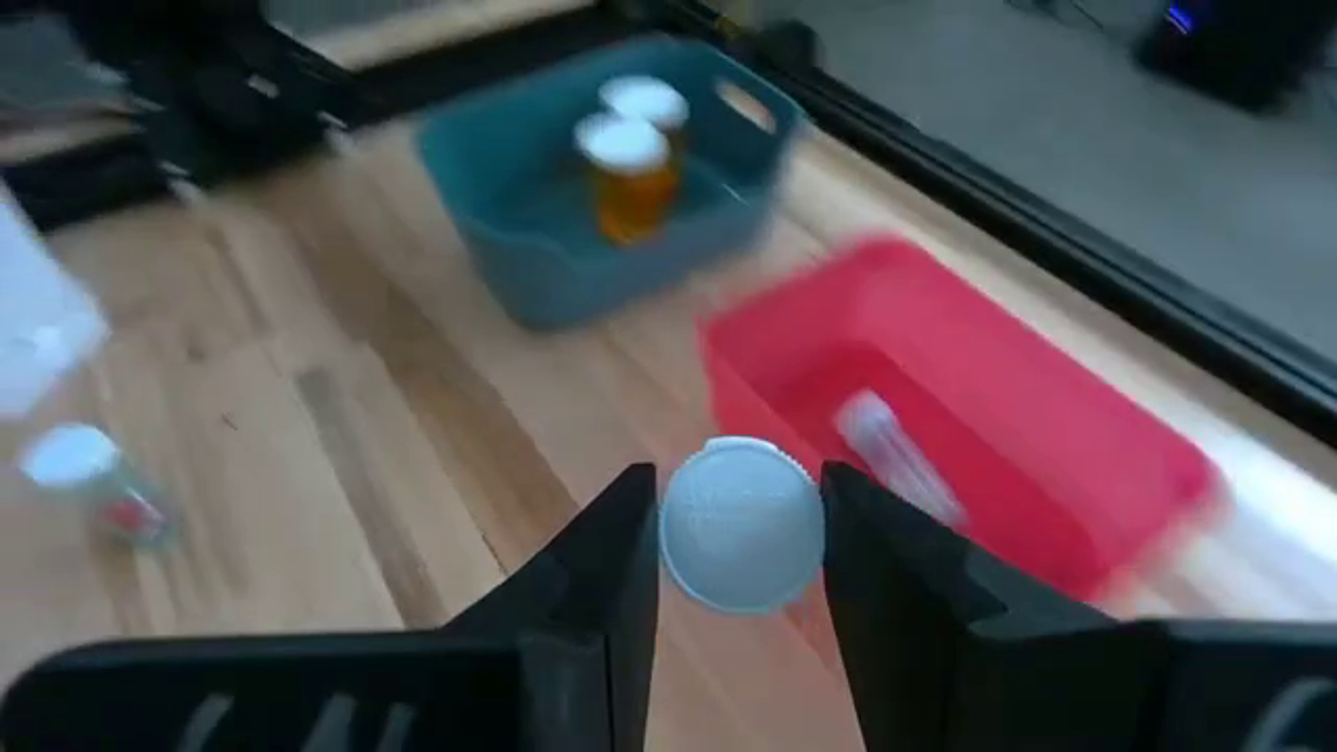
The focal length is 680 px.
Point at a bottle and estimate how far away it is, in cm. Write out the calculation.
Location: (619, 143)
Edge pixels: (594, 184), (668, 164)
Span in the image = √((668 - 594)² + (184 - 164)²) = 77 px
Real span ≈ 4.8 cm
Distance = focal length · real span / span in the image = 680 · 4.8 / 77 = 42.4 cm
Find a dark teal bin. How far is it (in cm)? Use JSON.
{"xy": [494, 138], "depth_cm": 42.4}
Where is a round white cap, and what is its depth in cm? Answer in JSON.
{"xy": [72, 452], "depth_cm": 27.3}
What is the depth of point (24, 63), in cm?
60.6
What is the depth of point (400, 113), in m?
0.541
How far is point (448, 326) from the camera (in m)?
0.396
